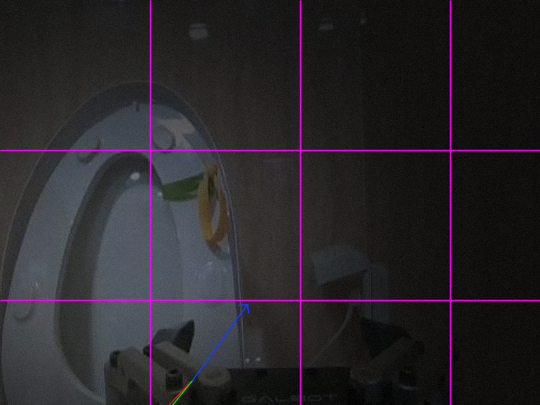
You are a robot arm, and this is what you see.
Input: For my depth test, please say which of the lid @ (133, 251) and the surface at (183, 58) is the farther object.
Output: the surface at (183, 58)
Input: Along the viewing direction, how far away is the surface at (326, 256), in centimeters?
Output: 78.3 cm
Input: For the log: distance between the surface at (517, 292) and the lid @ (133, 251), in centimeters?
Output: 55.7 cm
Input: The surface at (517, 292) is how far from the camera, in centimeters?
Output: 37.4 cm
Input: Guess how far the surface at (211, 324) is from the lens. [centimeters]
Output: 51.2 cm
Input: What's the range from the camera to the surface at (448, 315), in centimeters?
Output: 50.9 cm
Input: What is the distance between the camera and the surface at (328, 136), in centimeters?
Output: 88.5 cm
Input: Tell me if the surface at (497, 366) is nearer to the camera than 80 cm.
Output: yep
